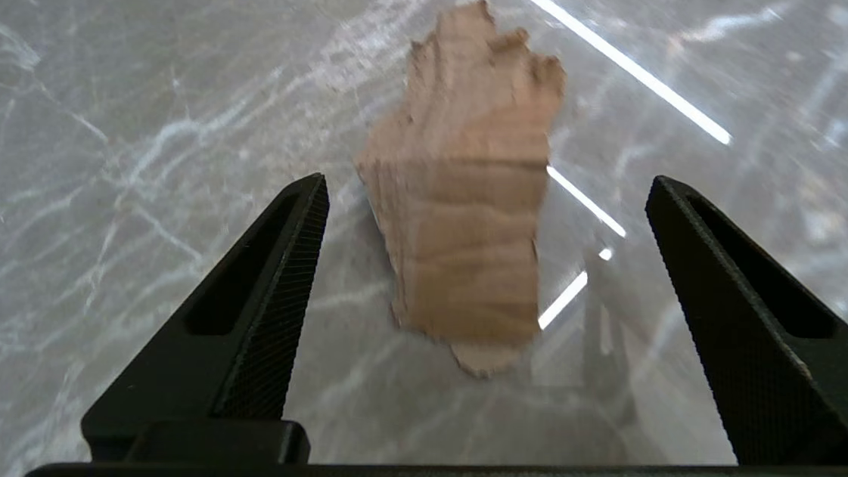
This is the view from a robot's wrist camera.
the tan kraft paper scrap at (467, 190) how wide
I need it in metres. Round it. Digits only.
0.05
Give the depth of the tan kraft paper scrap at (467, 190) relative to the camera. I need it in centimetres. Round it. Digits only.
14
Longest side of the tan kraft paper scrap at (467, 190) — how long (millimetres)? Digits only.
114
